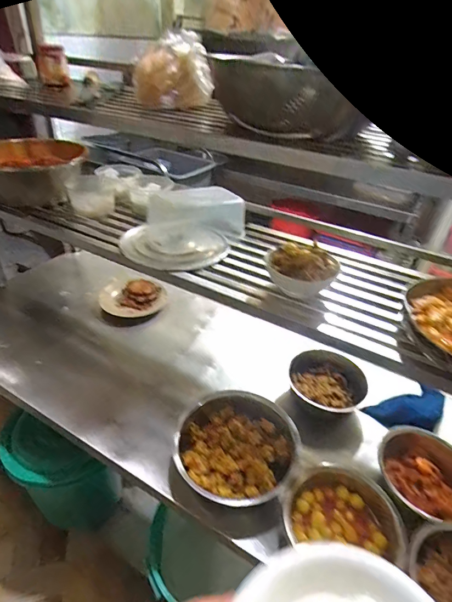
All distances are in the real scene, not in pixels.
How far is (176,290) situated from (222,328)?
194 millimetres

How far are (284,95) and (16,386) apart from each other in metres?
0.877

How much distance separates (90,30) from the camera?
2.012m

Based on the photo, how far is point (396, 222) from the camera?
2.024 meters

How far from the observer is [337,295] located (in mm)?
693

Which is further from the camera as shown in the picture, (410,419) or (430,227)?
(430,227)

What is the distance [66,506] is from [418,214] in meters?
2.103

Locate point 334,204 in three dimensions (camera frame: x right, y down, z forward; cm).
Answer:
(65.2, -58.3, 215.4)

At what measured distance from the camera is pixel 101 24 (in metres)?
2.047

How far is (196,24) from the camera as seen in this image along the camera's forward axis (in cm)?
217.1

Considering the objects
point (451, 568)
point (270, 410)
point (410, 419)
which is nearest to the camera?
point (451, 568)

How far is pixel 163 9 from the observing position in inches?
88.08

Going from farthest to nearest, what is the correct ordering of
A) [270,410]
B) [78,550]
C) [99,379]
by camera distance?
[78,550]
[99,379]
[270,410]

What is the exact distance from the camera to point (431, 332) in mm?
594

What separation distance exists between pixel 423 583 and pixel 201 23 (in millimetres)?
2715

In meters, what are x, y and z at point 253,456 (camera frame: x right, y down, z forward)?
(0.055, 0.311, 0.715)

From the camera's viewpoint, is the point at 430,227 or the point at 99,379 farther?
the point at 430,227

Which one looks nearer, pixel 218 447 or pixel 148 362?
pixel 218 447

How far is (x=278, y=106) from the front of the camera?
56.7 centimetres

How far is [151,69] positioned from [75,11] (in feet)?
5.799

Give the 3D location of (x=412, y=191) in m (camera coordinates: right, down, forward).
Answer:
(0.990, -0.583, 1.896)

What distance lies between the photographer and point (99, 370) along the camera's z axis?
3.520 ft

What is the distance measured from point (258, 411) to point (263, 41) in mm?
2088
